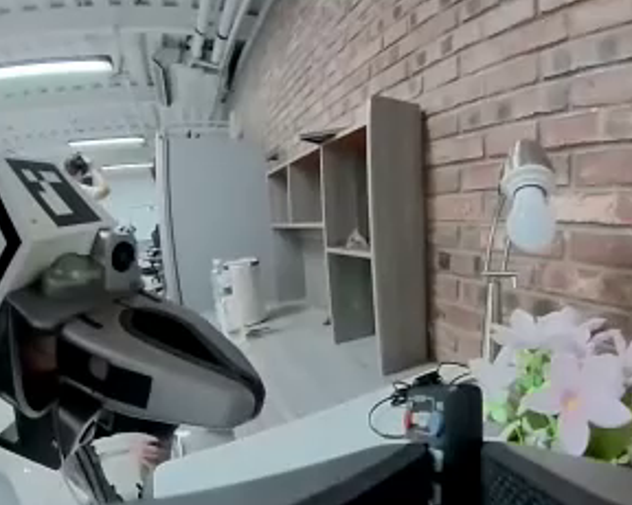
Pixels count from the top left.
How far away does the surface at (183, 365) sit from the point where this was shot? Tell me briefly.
The camera is 0.172m from the surface at (183, 365).
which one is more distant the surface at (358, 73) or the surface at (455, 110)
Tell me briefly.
The surface at (358, 73), by depth.
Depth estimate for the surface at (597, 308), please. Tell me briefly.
I'd say 0.352m.
